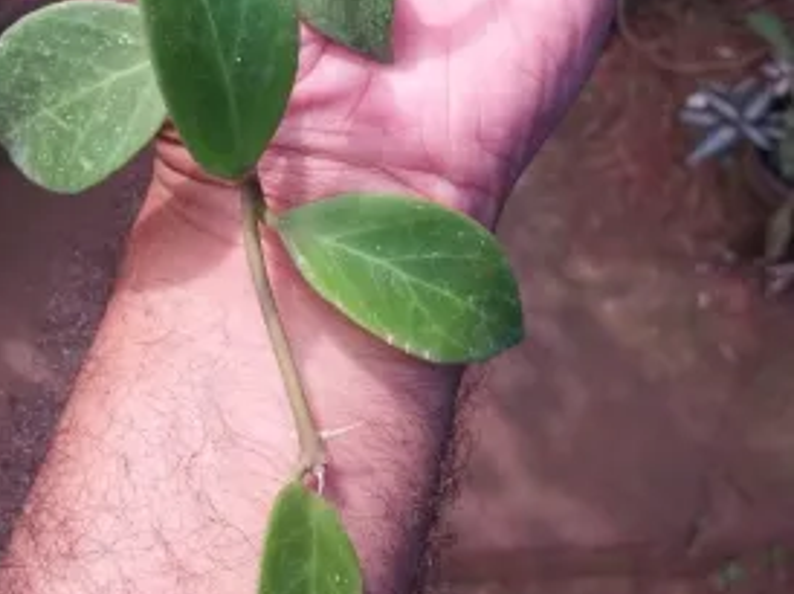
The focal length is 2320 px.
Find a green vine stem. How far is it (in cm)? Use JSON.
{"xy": [276, 331], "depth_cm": 40.1}
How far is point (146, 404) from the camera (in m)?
0.466
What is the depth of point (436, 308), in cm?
40.4
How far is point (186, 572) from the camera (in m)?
0.447
